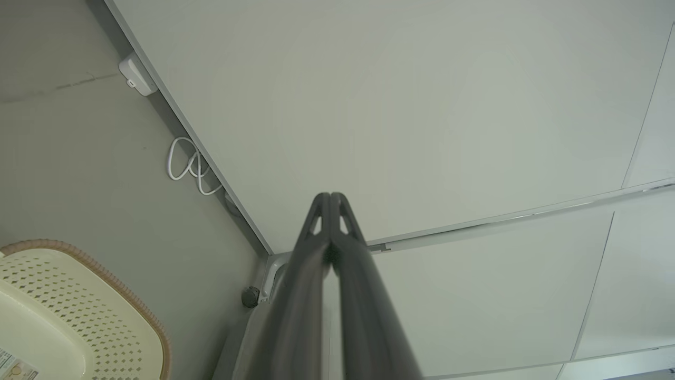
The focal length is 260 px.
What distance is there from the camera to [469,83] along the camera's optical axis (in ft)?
2.03

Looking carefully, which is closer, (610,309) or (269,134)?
(269,134)

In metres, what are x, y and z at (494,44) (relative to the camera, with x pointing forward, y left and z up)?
(0.569, -0.355, 0.310)

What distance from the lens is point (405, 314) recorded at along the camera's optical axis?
1.12 meters

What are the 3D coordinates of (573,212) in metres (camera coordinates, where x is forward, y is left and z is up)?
(0.795, -0.753, -0.100)

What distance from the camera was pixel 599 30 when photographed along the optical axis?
1.767 ft

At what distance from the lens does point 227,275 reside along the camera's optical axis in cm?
80.9

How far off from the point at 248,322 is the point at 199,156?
1.674 feet

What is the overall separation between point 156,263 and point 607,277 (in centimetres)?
153.0

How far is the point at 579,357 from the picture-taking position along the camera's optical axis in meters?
1.25

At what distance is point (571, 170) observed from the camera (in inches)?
28.74

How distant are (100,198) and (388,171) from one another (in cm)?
68.5

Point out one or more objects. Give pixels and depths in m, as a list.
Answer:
- basket [63, 311]: 0.366 m

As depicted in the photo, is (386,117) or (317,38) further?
(386,117)

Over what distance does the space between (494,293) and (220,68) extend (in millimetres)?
1267

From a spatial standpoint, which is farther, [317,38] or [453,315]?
[453,315]

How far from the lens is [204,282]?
2.332 ft

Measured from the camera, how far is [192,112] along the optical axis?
0.68m
